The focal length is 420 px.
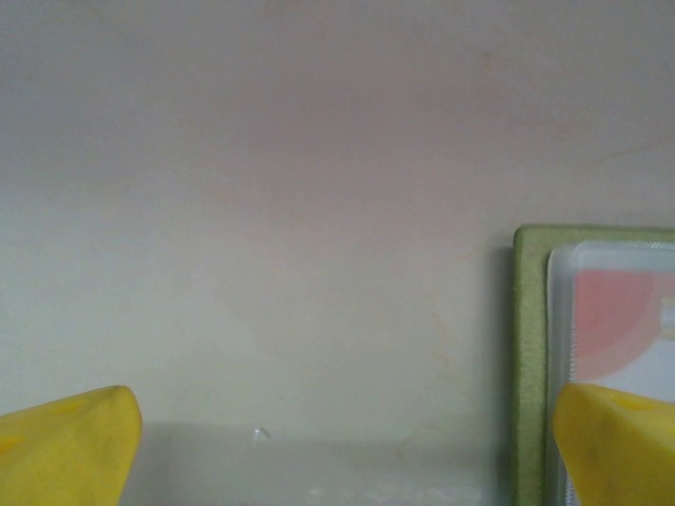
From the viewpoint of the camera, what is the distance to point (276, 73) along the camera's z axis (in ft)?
0.412

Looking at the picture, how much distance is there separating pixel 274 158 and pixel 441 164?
0.049m

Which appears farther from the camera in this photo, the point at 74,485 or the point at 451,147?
the point at 451,147

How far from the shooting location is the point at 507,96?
123 mm

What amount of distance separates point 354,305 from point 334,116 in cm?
5.6

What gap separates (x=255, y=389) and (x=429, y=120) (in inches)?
3.71

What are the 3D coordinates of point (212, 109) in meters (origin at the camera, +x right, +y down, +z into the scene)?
(-0.038, -0.044, 0.126)

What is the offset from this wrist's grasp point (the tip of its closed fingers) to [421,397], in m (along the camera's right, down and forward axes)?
(0.022, 0.007, 0.025)

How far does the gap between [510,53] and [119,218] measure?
0.420ft

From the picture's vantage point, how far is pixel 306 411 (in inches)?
4.71

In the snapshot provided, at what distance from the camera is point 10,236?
0.413ft

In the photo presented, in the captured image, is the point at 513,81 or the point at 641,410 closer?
the point at 641,410

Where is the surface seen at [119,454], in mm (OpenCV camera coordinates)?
(-46, 43, 87)

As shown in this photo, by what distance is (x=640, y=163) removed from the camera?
12.0 centimetres

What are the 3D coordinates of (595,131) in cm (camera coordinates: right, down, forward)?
(7.6, -3.6, 12.1)

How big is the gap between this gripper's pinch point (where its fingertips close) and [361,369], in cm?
2.7

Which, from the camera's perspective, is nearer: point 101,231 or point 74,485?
point 74,485

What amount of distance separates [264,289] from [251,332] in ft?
0.043

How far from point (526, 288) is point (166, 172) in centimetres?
11.1

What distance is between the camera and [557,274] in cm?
11.6

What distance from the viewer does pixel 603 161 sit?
0.395 feet

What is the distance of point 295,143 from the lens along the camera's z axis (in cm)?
12.4

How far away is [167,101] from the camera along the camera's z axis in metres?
0.126

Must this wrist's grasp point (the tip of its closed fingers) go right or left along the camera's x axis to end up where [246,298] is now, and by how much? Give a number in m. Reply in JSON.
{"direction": "left", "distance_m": 0.029}

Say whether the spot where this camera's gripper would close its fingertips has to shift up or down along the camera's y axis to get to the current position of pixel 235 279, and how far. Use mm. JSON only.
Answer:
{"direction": "up", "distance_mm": 27}
